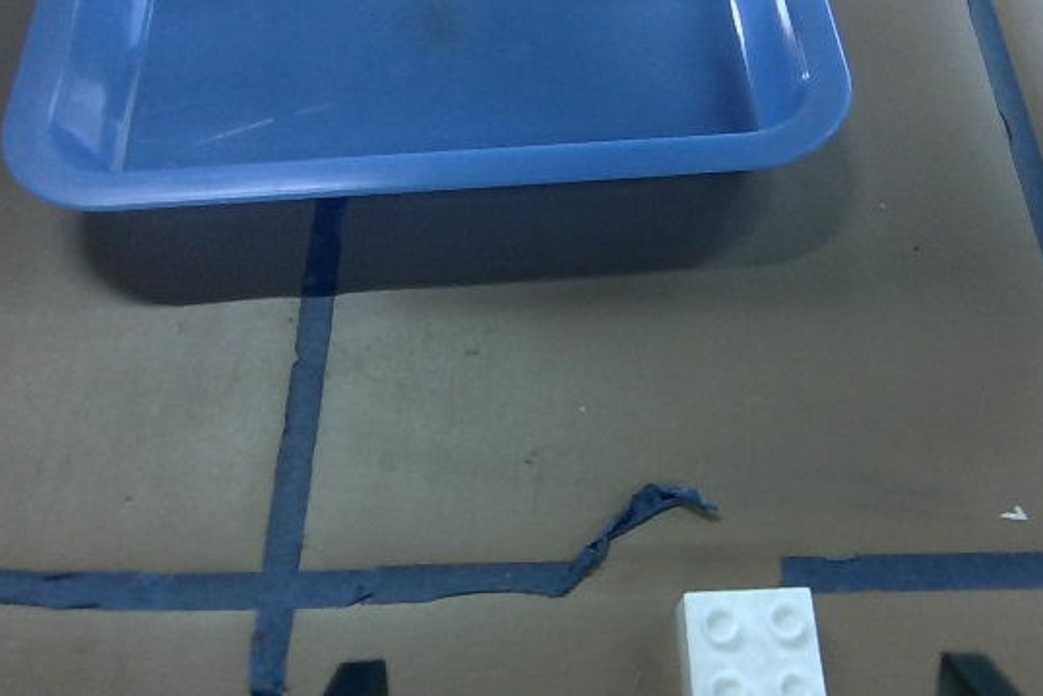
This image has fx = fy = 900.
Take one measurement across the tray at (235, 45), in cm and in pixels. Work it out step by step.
Actual span ≈ 26.3 cm
Edge pixels: (26, 49), (840, 49)
Span in the image = 840 - 26 = 814 px
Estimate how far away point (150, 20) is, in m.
0.34
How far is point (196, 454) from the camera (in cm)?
25.9
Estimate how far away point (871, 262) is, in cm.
29.3
